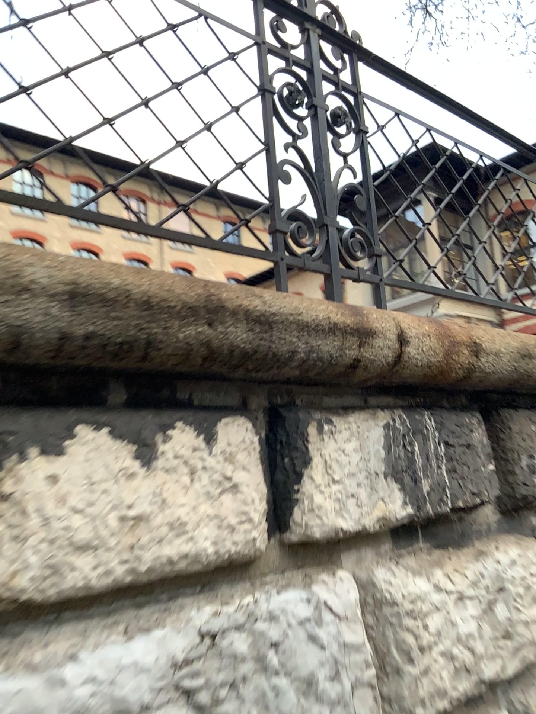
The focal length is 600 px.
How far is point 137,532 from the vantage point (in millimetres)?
1085

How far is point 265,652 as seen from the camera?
1.15m

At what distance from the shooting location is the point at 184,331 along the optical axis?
44.2 inches

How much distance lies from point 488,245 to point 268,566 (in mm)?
1664

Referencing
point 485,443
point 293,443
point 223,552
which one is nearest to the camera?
point 223,552

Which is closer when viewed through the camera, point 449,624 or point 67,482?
point 67,482

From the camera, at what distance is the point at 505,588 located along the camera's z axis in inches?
68.7

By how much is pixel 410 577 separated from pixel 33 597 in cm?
93

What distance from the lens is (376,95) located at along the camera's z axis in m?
2.11

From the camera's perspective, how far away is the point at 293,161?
174 centimetres

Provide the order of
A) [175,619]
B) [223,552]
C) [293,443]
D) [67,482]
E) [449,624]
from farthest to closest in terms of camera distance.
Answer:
[449,624] → [293,443] → [223,552] → [175,619] → [67,482]

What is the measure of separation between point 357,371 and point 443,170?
1161 mm

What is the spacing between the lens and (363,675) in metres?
1.29

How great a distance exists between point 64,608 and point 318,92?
1.57m

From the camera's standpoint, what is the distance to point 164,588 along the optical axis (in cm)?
119

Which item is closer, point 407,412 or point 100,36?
point 100,36

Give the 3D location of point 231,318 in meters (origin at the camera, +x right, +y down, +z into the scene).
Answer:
(-0.07, -0.06, 1.19)

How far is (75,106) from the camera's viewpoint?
132 cm

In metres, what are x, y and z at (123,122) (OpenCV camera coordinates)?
(-0.33, -0.53, 1.40)

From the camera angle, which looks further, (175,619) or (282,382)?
(282,382)

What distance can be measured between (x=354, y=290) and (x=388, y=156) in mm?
567

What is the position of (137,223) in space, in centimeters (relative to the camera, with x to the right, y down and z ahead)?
(-29, -28, 134)

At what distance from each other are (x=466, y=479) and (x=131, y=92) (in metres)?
1.40
